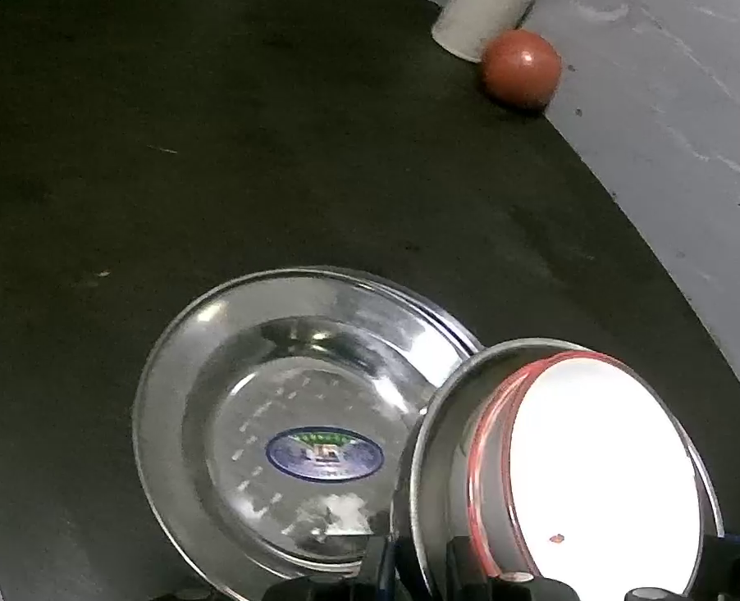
<question>The point at [200, 127] is how far from the camera? Give it in mm. Return JSON.</question>
<answer>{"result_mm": 361}</answer>
<question>For this photo, is the point at [397, 388] or the point at [477, 549] closer to the camera? Return JSON.</question>
<answer>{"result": "point at [477, 549]"}</answer>
<question>distance from the point at [508, 405] to the point at [397, 388]? Give it in mm. Return JSON.</question>
<answer>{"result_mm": 119}</answer>
<question>Which is more close to camera, the point at [247, 15] or the point at [508, 405]? Return JSON.</question>
<answer>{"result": "point at [508, 405]"}</answer>
